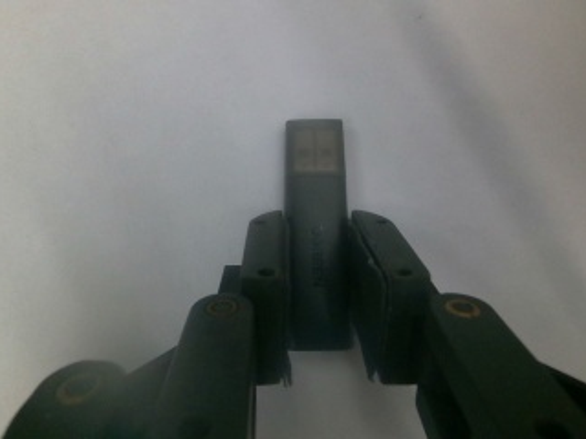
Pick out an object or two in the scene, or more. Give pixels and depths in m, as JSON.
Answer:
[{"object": "white table", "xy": [32, 138], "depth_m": 0.117}, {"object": "small dark grey USB stick", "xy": [315, 227], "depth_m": 0.088}]

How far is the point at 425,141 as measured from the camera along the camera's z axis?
0.371ft

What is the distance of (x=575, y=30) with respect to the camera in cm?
11.5

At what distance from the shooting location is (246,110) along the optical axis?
11.6cm

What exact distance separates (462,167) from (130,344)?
105 mm

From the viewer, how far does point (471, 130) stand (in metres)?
0.11

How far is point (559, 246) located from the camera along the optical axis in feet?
0.36

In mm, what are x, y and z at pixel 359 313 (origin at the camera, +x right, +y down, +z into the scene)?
(14, 19, 82)

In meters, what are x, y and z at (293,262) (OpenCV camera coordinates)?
(0.000, 0.009, 0.087)

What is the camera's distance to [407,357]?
2.93 inches

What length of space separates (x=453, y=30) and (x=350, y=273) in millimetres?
80

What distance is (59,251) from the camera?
11.3cm

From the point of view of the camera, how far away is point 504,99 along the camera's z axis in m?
0.11

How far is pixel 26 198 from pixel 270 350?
0.297ft

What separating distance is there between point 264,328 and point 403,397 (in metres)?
0.06
